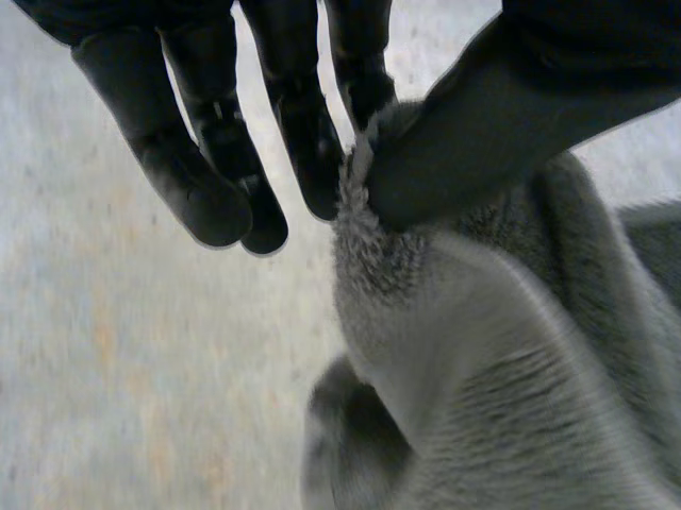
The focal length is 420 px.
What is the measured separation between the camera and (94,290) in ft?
1.664

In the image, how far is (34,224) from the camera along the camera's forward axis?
1.717ft

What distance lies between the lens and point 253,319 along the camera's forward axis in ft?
1.723

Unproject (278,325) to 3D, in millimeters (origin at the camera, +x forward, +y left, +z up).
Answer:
(529, 80, -85)

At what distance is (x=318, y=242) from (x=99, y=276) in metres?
0.279

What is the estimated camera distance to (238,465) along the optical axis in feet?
1.527

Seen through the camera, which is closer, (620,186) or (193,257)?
(193,257)

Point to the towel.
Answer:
[479,373]

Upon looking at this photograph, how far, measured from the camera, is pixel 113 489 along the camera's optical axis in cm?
43.9

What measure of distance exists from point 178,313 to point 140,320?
0.143ft

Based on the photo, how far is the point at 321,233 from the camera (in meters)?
0.584

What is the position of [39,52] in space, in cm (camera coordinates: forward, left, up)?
(60.9, 44.3, 30.4)

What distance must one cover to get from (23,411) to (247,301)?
0.266 metres

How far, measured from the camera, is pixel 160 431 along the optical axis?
465 mm

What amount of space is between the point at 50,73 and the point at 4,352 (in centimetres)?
39.9

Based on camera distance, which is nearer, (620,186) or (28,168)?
(28,168)

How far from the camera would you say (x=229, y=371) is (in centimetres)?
49.9

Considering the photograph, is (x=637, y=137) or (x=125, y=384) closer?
(x=125, y=384)
